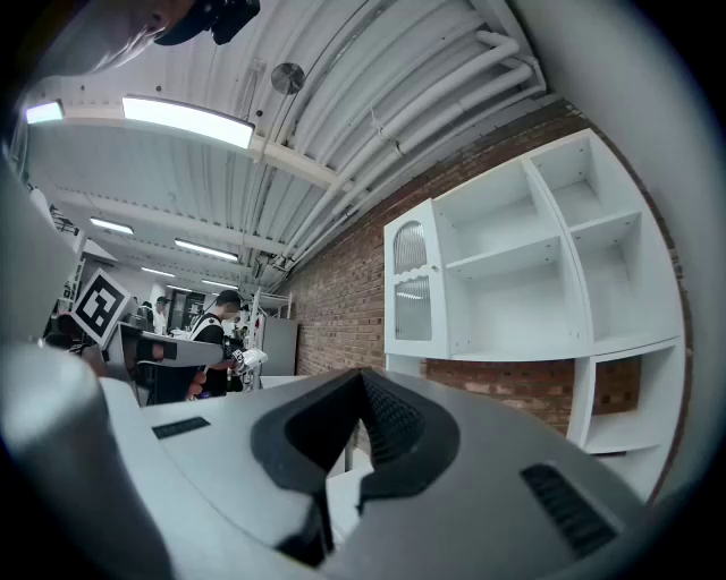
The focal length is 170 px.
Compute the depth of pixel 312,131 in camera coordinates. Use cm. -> 113.7 centimetres
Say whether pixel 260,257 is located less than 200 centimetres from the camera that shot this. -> No
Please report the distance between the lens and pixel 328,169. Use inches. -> 59.0 inches
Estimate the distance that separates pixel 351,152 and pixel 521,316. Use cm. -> 175.0 centimetres
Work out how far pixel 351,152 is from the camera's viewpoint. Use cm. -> 135.5 centimetres
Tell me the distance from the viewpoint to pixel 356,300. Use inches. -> 58.9 inches
